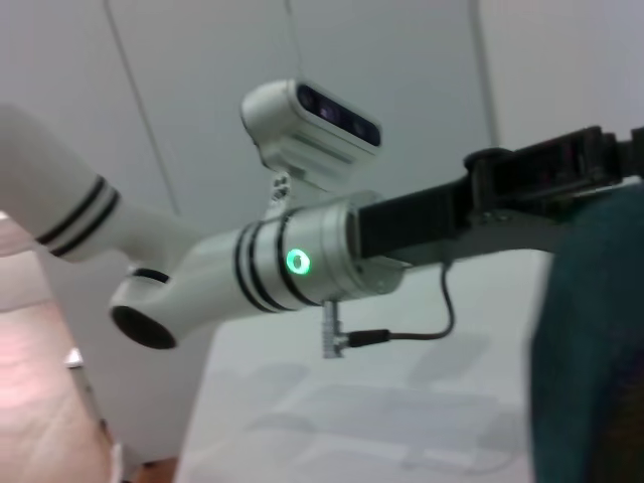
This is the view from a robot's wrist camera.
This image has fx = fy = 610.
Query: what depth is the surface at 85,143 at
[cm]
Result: 127.1 cm.
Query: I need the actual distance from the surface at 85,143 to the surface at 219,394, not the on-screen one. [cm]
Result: 93.2 cm.
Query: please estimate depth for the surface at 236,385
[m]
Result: 0.514 m.
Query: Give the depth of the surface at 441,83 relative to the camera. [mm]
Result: 1165 mm.
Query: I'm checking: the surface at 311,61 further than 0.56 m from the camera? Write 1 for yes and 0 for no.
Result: 1
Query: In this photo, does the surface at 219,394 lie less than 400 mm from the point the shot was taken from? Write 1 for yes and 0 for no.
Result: 0
